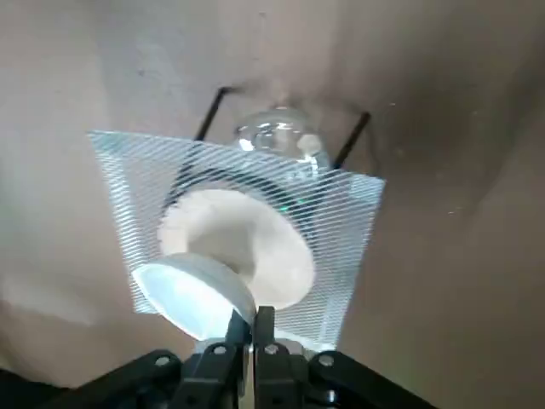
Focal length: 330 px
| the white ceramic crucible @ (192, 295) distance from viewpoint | 15.9cm. |
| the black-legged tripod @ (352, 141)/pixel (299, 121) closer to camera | The black-legged tripod @ (352, 141). |
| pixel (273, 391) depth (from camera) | 8.1cm. |
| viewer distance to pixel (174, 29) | 23.7cm. |
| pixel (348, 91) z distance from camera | 23.3cm. |
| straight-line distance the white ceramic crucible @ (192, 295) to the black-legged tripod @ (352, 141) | 13.5cm. |
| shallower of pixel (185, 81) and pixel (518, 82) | Pixel (518, 82). |
